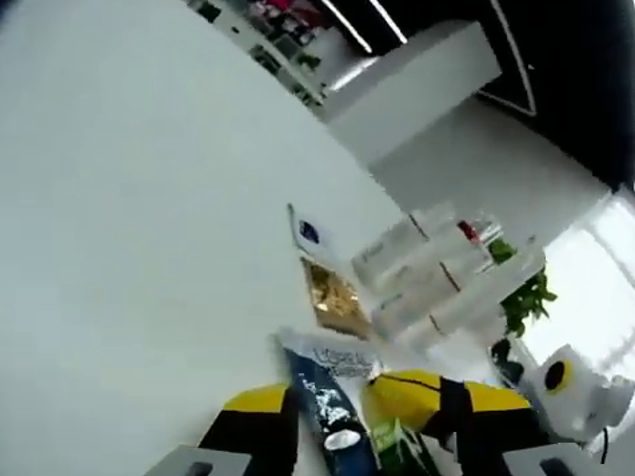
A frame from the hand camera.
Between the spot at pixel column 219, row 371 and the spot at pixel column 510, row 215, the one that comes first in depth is the spot at pixel column 219, row 371.
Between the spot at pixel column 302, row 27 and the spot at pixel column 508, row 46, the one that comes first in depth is the spot at pixel column 508, row 46.
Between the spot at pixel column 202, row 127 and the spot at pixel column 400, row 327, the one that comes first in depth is the spot at pixel column 202, row 127.
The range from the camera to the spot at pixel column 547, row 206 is 1.90 meters.
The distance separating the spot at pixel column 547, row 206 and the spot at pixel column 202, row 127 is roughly 2.72 meters.
